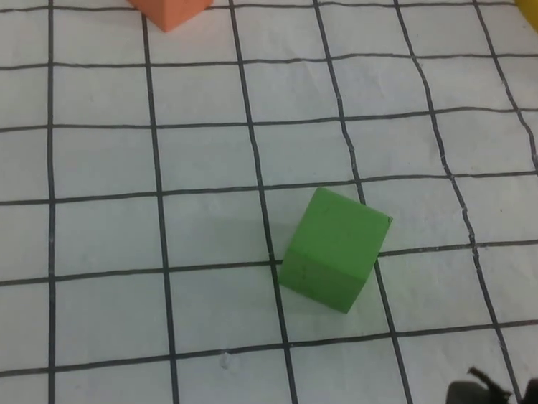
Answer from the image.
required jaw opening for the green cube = 3.4cm
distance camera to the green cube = 26.1cm
